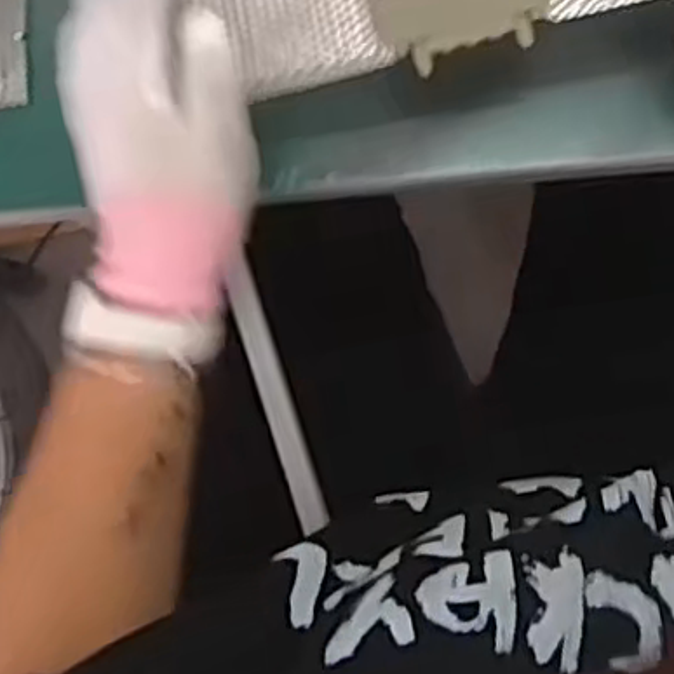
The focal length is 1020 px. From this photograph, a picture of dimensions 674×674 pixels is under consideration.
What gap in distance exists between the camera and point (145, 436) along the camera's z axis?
470mm

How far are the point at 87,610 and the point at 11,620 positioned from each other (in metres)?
0.03

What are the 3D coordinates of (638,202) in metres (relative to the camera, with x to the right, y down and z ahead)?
(0.229, -0.100, 0.753)

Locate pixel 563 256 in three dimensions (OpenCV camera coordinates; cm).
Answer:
(17.3, -6.0, 77.1)

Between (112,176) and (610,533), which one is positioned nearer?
(610,533)

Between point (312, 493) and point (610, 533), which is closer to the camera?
point (610, 533)

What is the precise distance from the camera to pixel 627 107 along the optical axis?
0.55 metres

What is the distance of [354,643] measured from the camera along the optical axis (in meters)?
0.33

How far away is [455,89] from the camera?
0.56 meters

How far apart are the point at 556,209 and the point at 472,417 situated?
0.17m

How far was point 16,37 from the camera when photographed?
0.57m

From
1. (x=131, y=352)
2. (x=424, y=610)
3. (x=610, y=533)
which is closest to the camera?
(x=424, y=610)

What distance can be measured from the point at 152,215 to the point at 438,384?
0.35 m

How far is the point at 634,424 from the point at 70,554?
0.46m

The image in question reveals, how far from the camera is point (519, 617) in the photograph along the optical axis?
331 millimetres

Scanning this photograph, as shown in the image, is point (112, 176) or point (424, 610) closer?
point (424, 610)

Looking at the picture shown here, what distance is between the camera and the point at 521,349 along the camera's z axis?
2.564 ft

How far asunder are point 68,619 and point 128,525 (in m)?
0.04

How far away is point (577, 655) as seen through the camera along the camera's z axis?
33.6 cm

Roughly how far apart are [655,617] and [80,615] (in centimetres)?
23.6

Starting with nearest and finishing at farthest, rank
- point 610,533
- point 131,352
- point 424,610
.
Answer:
point 424,610
point 610,533
point 131,352

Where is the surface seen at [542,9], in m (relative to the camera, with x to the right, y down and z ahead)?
(0.099, -0.159, 0.473)

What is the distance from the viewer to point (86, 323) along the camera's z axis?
1.489 feet
